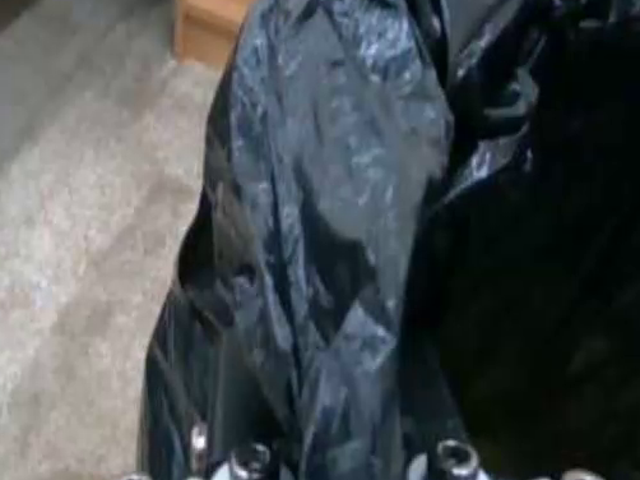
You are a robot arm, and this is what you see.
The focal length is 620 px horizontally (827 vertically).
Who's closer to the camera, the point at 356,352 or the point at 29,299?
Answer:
the point at 356,352
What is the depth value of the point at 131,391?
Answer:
54.4 centimetres
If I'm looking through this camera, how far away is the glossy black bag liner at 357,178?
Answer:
11.5 centimetres
